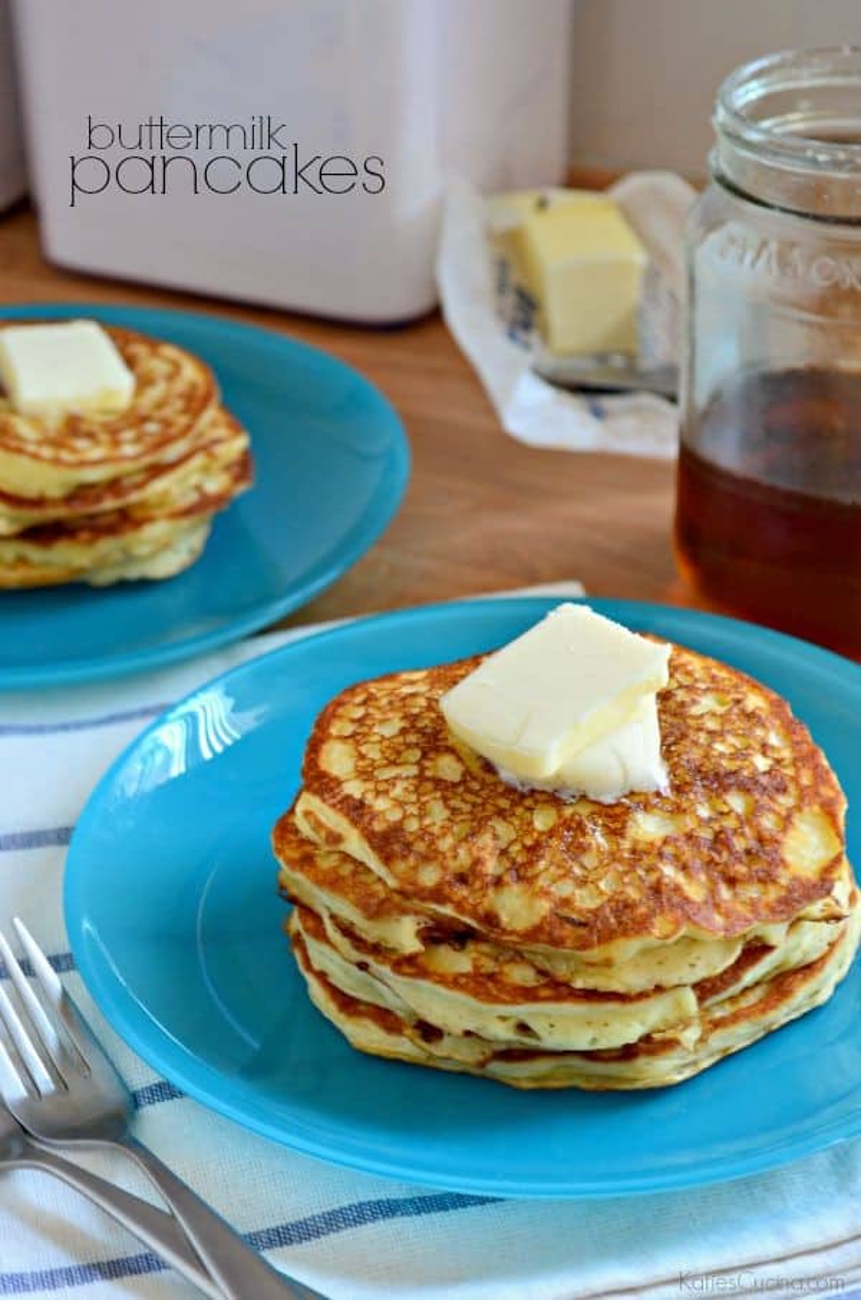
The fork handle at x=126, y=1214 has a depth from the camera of 48cm.
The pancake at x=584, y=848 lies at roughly 51cm from the camera.
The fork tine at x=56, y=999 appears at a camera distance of 54cm.
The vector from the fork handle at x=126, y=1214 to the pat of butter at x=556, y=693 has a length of 13cm.
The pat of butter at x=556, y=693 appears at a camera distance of 52cm.
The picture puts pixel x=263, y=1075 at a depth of 51cm.
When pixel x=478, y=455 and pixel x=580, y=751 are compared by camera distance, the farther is pixel x=478, y=455.
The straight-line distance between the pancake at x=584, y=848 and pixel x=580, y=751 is 2cm.
